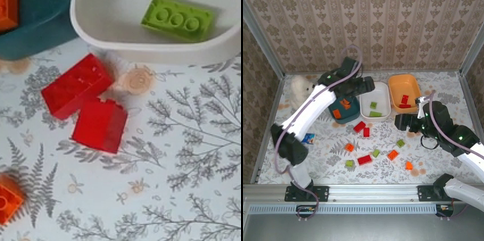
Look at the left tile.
What's the range from the camera to the point at (123, 8)?
Approx. 17.1 inches.
need distance the point at (114, 131) to the point at (123, 8)
Approx. 5.0 inches.
Where along the depth axis is the point at (81, 84), counting from the camera?
Approx. 16.4 inches.
Find the depth of the point at (19, 147).
Approx. 17.9 inches.
How far is the point at (114, 131) from where the picture was taken?
Approx. 15.5 inches.
Quick sanity check: the point at (90, 59) more than 10 inches out from the camera? Yes or no?
Yes.
